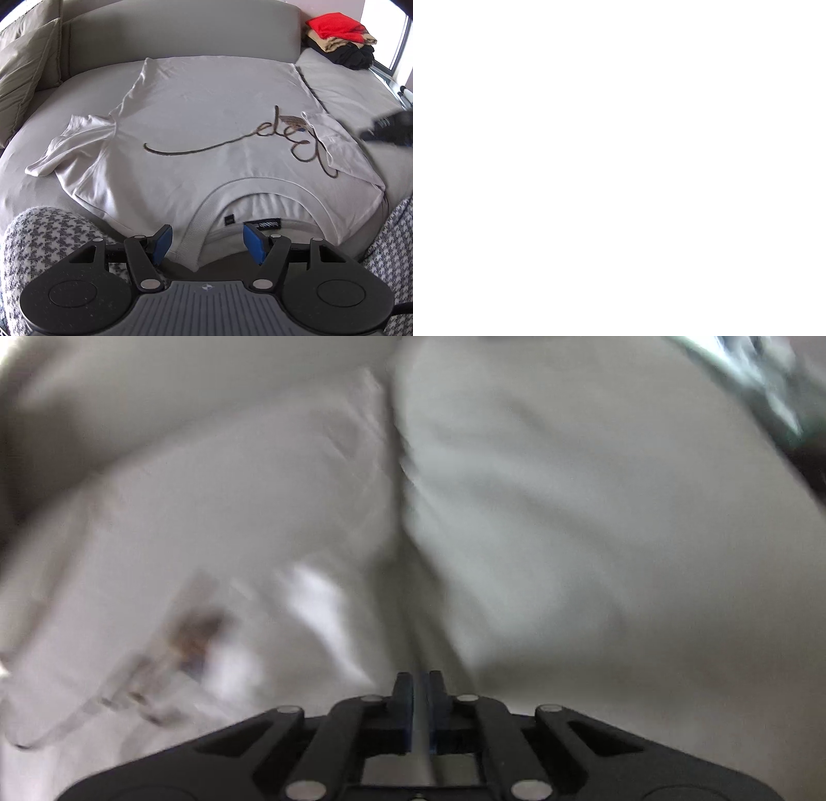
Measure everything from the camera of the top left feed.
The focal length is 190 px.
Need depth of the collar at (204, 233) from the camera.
17.1 cm

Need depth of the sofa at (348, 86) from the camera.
34.7 cm

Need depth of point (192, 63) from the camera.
44.8 cm

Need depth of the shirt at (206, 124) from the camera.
27.6 cm

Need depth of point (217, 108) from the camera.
31.2 cm

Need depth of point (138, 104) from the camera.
32.5 cm

